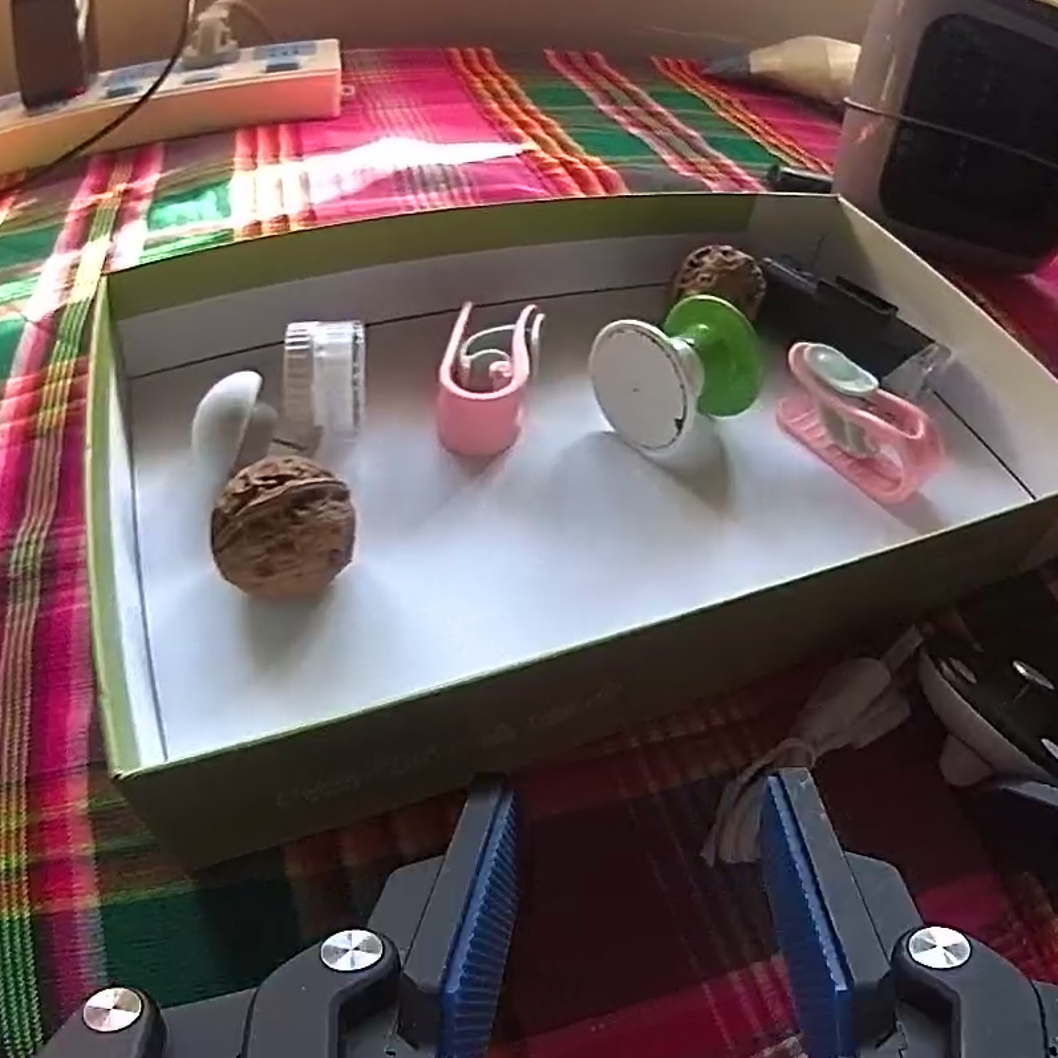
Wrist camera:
Q: To drag a cursor across this photo from the pink-and-mint clip at (487,368) to the power strip, which way would you move the mouse, right or left?
[A] right [B] left
A: B
Q: For a narrow frame that holds only half the photo, right or left, which half should go in so the power strip is excluded?
[A] left [B] right
A: B
Q: Is it false or true that the pink plastic clip at (871,434) lies on the side of the pink-and-mint clip at (487,368) opposite the right?
[A] false [B] true
A: A
Q: Does the pink-and-mint clip at (487,368) fail to be nearer the lens than the power strip?
[A] no [B] yes
A: A
